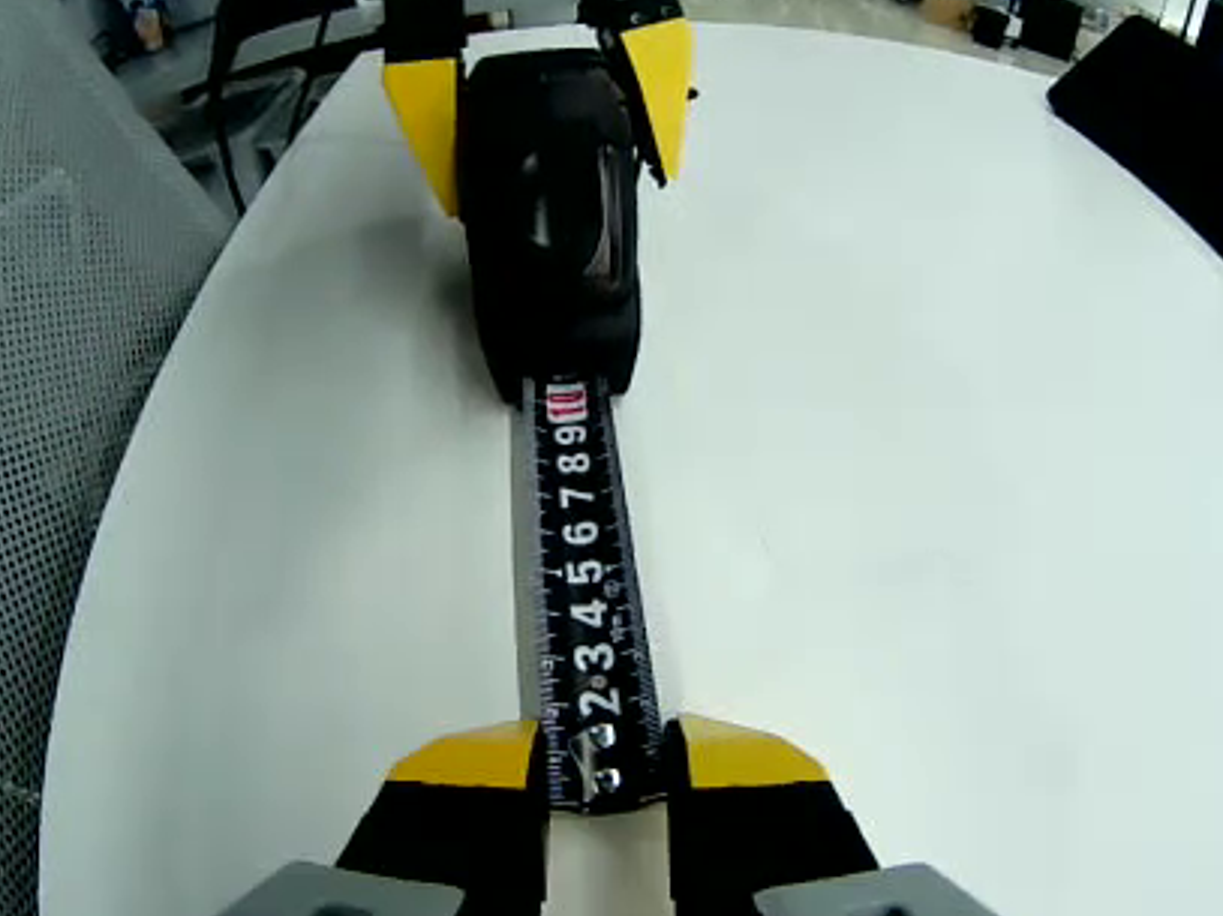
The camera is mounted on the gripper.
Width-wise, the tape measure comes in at 0.02 m.
